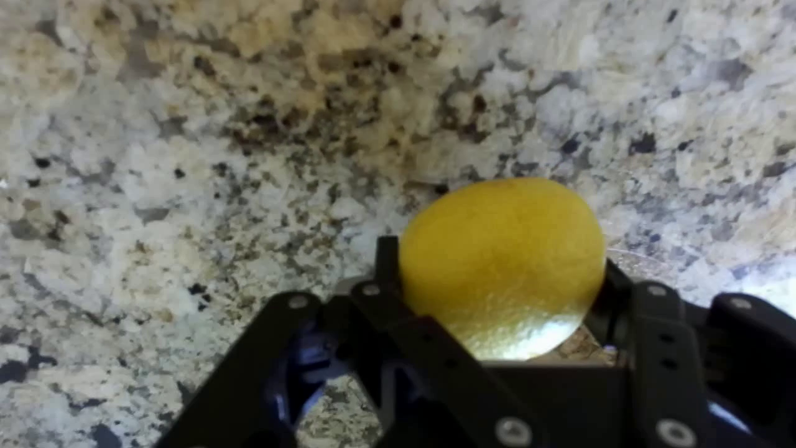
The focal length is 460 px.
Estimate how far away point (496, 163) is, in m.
0.178
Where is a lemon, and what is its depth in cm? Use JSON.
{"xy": [500, 255], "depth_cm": 11.8}
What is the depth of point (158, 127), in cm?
16.7
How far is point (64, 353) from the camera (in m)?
0.224
